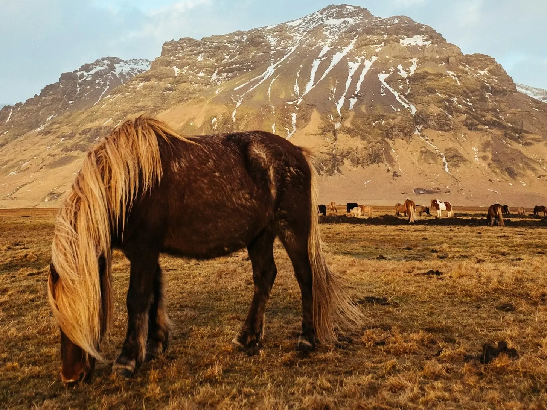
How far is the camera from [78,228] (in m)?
4.74

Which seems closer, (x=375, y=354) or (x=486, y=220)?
(x=375, y=354)

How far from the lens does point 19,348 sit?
239 inches

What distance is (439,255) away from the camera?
15.9 meters

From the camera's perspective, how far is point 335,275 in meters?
6.77

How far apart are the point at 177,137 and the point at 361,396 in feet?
13.5

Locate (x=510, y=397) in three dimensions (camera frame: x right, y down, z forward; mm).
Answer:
(2451, 1986, 4082)

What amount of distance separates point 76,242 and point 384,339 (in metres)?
4.50

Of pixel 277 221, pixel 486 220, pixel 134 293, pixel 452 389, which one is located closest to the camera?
pixel 452 389

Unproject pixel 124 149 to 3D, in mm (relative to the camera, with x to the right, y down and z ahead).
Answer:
(-1883, -693, 5291)

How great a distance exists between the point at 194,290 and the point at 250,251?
13.9ft

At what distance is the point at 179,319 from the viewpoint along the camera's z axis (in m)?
7.63

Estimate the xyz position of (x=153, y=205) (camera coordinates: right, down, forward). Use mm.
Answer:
(-1497, 9, 5172)

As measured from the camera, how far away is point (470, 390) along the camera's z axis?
4264 millimetres

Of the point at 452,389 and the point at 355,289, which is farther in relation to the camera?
the point at 355,289

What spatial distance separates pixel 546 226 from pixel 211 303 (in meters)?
31.0

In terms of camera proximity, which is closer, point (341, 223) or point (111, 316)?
point (111, 316)

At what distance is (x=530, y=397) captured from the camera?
13.4ft

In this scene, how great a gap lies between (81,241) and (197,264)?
987 centimetres

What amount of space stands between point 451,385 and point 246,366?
248 centimetres

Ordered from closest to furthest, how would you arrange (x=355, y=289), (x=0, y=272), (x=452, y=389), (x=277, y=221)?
1. (x=452, y=389)
2. (x=277, y=221)
3. (x=355, y=289)
4. (x=0, y=272)

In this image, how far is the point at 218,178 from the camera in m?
5.65

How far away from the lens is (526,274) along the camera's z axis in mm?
10950
